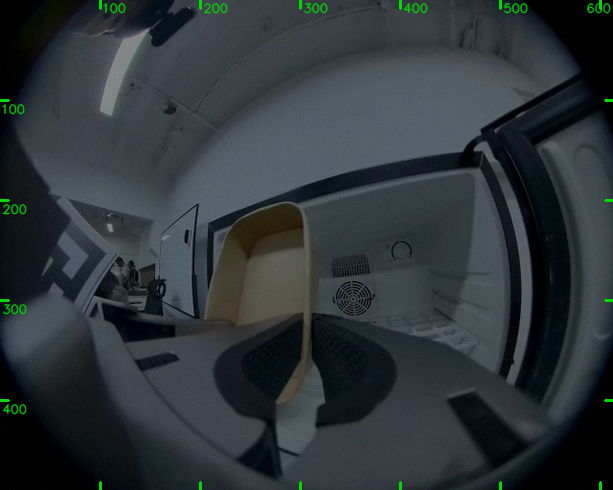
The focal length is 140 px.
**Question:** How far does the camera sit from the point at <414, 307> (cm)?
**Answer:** about 25.5 centimetres

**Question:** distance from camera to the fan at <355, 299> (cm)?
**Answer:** about 31.2 centimetres

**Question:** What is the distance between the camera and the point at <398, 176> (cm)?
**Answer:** about 12.2 centimetres

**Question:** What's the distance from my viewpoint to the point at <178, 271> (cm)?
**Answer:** about 104.7 centimetres

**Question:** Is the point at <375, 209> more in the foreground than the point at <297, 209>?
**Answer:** no

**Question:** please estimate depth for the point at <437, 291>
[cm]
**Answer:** about 22.3 centimetres

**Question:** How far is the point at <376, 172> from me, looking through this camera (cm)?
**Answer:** about 13.2 centimetres

